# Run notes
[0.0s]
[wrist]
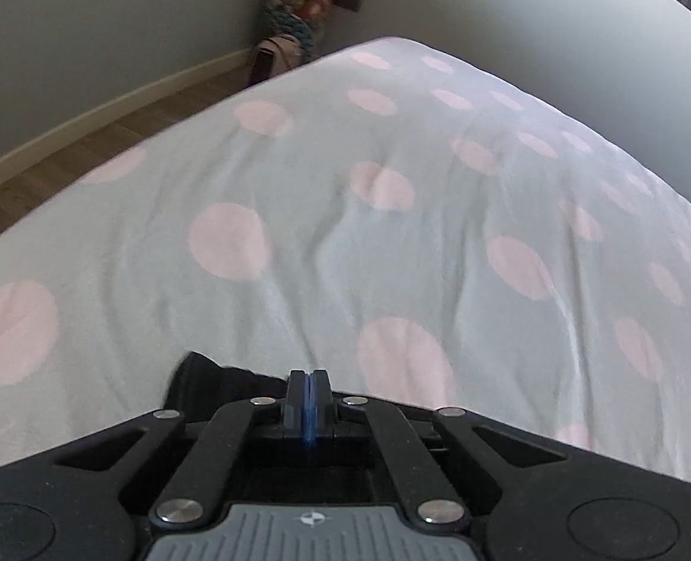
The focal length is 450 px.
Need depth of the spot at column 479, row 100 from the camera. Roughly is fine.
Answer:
It's about 685 millimetres away.
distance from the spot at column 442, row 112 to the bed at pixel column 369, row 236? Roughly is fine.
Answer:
Best guess: 337 millimetres.
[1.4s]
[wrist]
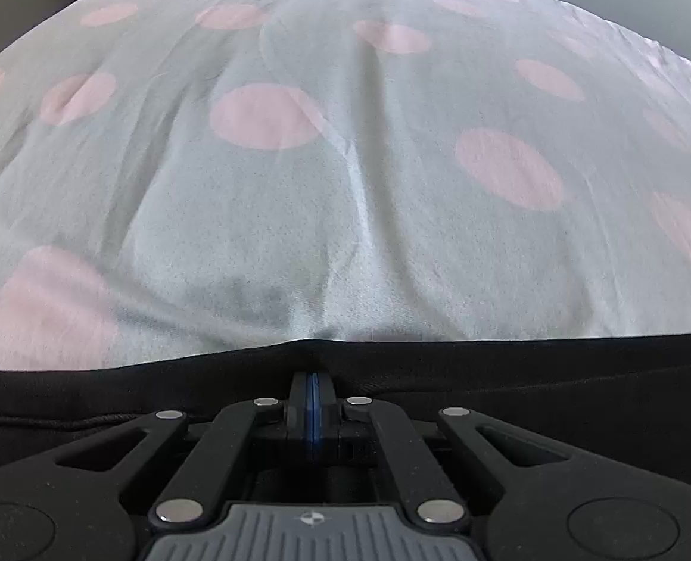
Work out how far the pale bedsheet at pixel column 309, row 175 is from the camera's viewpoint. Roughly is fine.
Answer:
The depth is 218 millimetres.
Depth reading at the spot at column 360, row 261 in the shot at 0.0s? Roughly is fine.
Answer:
About 324 millimetres from the camera.
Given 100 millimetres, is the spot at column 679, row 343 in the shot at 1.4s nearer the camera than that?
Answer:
nope
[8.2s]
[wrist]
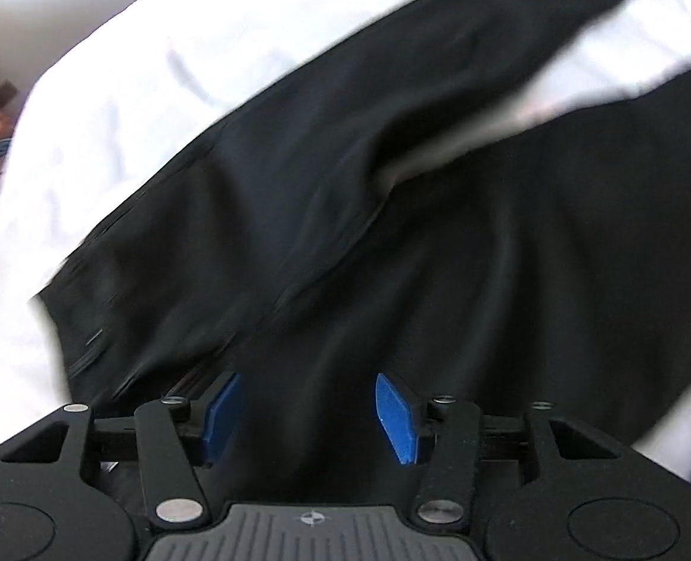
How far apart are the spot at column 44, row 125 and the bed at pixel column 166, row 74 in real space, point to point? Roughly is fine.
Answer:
Around 315 millimetres.
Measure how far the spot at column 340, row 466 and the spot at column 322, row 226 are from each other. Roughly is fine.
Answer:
About 142 millimetres, straight-line.
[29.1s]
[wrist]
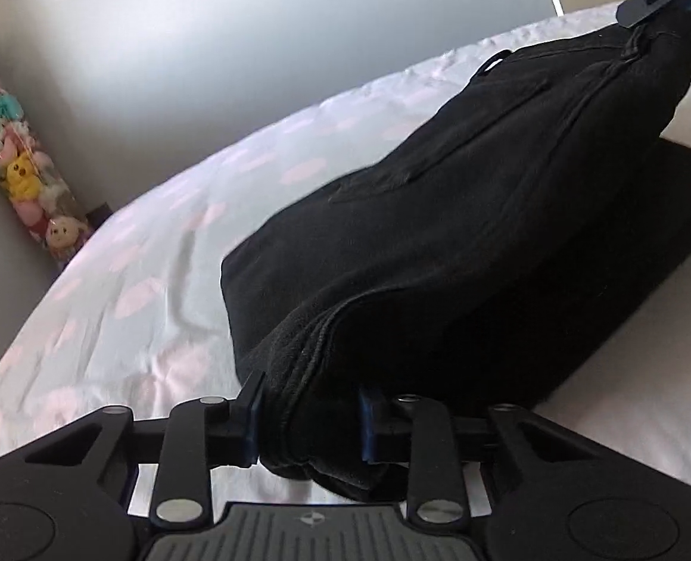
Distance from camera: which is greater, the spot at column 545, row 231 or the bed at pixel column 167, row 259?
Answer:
The bed at pixel column 167, row 259.
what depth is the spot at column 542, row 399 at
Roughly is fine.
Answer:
About 177 millimetres from the camera.
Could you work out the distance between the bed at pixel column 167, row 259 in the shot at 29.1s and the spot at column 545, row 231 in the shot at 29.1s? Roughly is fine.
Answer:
462 millimetres
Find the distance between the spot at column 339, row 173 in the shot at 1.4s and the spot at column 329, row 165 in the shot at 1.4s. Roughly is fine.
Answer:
Roughly 8 millimetres.
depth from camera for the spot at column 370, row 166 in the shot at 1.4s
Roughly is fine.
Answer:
About 229 millimetres from the camera.
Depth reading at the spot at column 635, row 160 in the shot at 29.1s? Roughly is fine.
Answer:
Looks like 129 millimetres.
